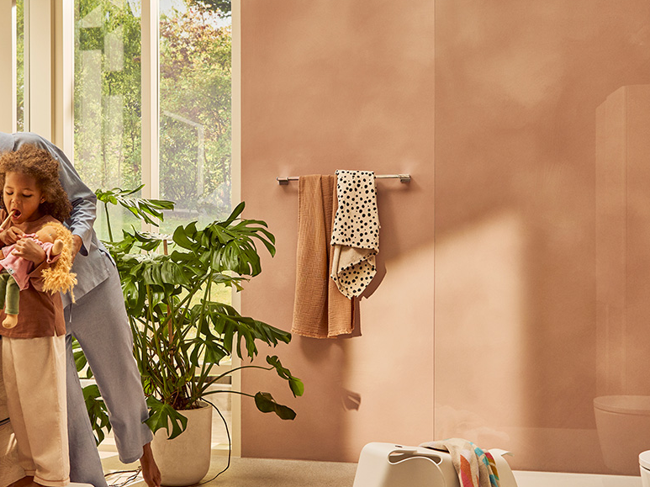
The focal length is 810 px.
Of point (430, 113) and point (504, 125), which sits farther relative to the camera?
point (430, 113)

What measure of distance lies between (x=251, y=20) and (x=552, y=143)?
4.99 feet

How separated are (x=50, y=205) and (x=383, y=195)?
155 centimetres

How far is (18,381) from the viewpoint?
80.6 inches

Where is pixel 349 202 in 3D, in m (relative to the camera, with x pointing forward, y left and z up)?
(3.31, -0.10, 0.17)

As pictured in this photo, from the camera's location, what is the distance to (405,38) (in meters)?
3.37

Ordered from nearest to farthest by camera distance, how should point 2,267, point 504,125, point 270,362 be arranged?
point 2,267
point 504,125
point 270,362

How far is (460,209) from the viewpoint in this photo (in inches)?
106

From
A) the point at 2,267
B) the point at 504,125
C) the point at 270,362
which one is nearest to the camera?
the point at 2,267

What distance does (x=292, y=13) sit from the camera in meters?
3.46

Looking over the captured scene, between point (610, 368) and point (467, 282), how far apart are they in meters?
0.51

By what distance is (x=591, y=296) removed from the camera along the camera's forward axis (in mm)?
2569

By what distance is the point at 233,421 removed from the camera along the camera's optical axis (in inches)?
138

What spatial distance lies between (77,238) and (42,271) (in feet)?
0.61

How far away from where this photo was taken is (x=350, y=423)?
3417mm

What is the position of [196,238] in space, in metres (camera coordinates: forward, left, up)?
(2.92, 0.47, 0.02)

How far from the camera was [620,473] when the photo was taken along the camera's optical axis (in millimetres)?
2575

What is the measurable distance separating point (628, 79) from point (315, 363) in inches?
65.2

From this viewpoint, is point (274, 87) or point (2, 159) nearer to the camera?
point (2, 159)

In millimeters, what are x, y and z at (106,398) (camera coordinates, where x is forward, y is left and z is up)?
(2513, 695, -493)

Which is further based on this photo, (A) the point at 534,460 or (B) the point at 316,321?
(B) the point at 316,321

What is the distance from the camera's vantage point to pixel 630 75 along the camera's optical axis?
2533 mm

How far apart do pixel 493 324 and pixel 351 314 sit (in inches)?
32.4
